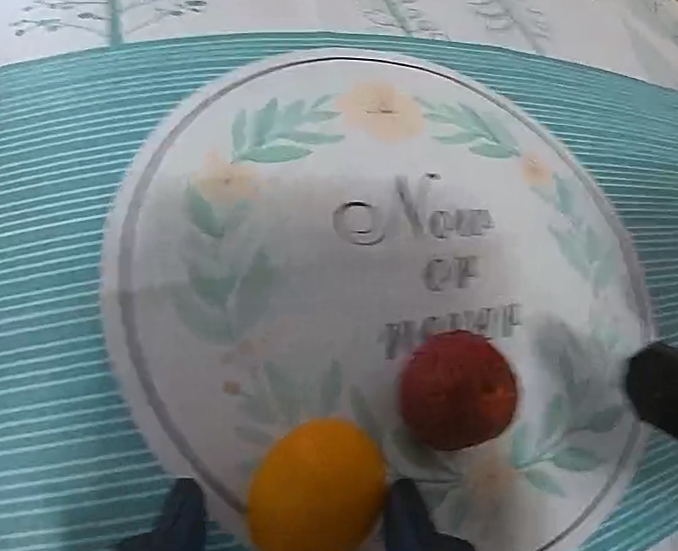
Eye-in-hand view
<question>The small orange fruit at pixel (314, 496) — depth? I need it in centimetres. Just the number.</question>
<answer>10.4</answer>
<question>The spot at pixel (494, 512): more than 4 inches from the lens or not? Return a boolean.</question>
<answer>True</answer>
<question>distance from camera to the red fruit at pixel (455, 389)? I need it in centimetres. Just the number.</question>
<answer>12.7</answer>
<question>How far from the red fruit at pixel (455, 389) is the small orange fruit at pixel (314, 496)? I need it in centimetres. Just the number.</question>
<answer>4.5</answer>
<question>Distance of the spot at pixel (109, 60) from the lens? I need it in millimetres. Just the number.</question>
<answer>178</answer>
